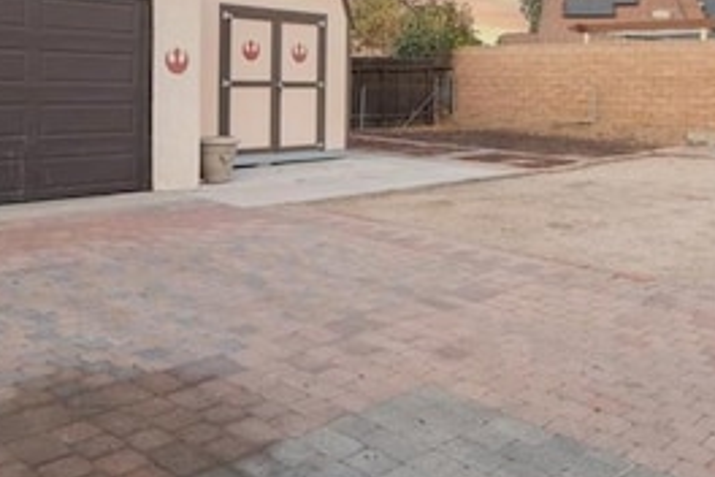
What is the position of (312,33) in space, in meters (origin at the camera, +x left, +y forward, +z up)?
(0.81, 13.25, 3.70)

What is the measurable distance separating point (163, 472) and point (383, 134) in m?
16.2

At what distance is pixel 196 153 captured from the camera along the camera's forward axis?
32.2 ft

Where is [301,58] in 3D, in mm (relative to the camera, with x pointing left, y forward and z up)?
(995, 13108, 3219)

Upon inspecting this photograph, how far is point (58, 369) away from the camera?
3.83m

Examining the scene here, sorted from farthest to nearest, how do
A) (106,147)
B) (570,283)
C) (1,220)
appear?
(106,147)
(1,220)
(570,283)

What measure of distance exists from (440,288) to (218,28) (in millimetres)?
7789

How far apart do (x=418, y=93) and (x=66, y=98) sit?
1351 centimetres

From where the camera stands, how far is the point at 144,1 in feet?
29.7

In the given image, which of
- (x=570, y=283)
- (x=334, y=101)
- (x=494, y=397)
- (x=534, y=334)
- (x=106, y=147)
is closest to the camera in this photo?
(x=494, y=397)

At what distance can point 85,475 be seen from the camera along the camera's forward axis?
9.45 feet

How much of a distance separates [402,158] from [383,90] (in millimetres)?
7160

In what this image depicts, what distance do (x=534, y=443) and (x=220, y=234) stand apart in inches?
171

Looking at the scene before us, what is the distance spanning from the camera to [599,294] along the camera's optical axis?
5473 millimetres

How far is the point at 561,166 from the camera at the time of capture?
1309 centimetres

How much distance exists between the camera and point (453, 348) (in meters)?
4.31

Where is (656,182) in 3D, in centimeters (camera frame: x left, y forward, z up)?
(-446, 1156, 89)

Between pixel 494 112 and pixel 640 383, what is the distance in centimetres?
1703

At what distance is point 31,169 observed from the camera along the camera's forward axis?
8356 millimetres

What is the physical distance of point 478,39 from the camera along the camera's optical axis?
96.6 ft

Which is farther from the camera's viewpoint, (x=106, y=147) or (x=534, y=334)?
(x=106, y=147)

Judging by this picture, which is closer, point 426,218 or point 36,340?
point 36,340

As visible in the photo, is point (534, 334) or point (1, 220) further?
point (1, 220)
